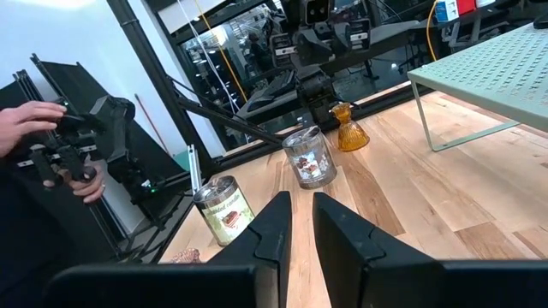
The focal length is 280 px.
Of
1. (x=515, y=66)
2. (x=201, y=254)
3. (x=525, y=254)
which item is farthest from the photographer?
(x=201, y=254)

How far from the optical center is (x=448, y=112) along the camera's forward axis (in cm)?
56.1

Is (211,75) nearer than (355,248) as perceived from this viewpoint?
No

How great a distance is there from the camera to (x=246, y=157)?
2.632 ft

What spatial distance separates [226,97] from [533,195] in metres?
3.59

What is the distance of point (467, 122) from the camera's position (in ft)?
1.61

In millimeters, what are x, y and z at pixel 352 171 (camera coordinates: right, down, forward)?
(132, 30, 506)

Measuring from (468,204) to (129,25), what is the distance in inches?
30.62

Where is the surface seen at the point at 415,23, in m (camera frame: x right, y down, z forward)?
(0.483, -0.468, 0.982)

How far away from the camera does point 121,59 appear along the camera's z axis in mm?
2987

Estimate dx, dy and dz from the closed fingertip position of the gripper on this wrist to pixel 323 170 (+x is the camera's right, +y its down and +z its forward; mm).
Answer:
(67, 10, 385)

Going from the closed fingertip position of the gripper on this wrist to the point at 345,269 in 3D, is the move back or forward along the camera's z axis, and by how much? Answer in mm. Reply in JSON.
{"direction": "back", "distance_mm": 39}

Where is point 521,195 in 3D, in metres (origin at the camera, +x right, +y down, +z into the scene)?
(0.266, 0.045, 0.304)

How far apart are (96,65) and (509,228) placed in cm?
347.2

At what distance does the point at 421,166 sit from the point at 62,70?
3092 mm

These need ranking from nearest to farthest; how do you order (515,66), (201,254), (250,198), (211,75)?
(515,66) → (201,254) → (250,198) → (211,75)

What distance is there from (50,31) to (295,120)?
289.0 centimetres

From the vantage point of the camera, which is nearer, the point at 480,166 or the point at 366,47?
the point at 480,166

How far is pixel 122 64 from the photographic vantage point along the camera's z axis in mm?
2998

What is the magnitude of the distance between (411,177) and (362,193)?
75 mm

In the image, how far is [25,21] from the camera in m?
2.44

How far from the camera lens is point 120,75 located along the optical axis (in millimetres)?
2999

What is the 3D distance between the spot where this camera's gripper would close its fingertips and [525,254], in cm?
25.8

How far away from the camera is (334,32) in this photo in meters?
0.48

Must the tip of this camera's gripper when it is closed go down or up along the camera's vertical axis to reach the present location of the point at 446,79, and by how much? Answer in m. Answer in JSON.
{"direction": "up", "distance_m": 0.106}

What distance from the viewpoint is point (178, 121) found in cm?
77.8

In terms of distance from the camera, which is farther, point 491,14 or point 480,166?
point 491,14
